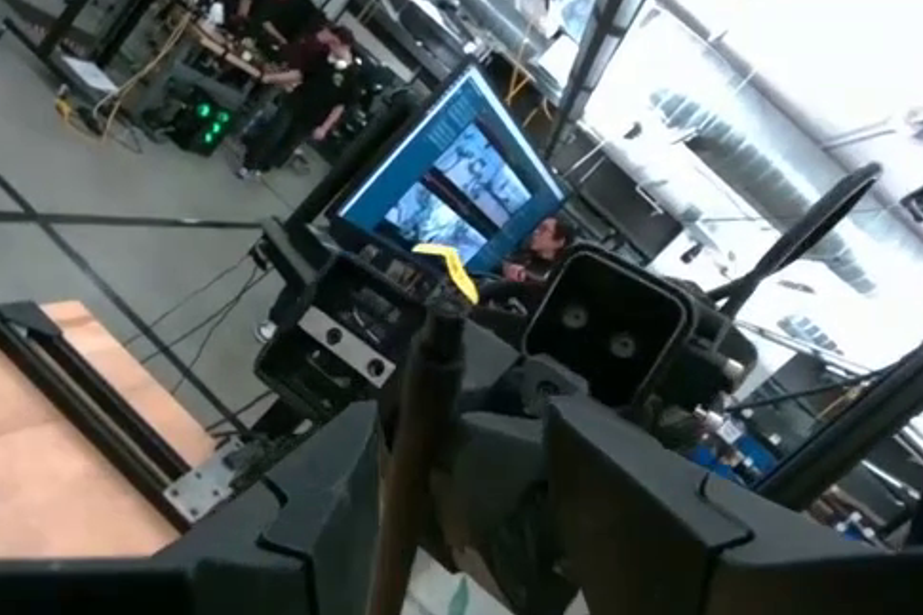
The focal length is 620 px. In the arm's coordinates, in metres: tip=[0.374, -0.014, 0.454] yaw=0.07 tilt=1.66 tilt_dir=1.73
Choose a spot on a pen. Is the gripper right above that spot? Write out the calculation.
Pen: pixel (415, 436)
Where the gripper would land: (442, 432)
Offset right in the image ≈ -0.003 m
Offset up in the image ≈ 0.002 m
Image right, in the arm's axes = (cos(yaw), sin(yaw)) = (cos(0.07), sin(0.07)) = (0.998, 0.070)
Image up, in the arm's axes = (-sin(yaw), cos(yaw)) = (-0.070, 0.998)
Move = offset right × image right + offset up × image up = -0.003 × (0.998, 0.070) + 0.002 × (-0.070, 0.998) = (-0.003, 0.002) m
Target = tip + move = (0.374, -0.014) + (-0.003, 0.002) = (0.371, -0.012) m
Distance to move = √((-0.003)² + 0.002²) = 0.004 m
Lined up (within 0.02 m)? 0.004 < 0.02, so yes
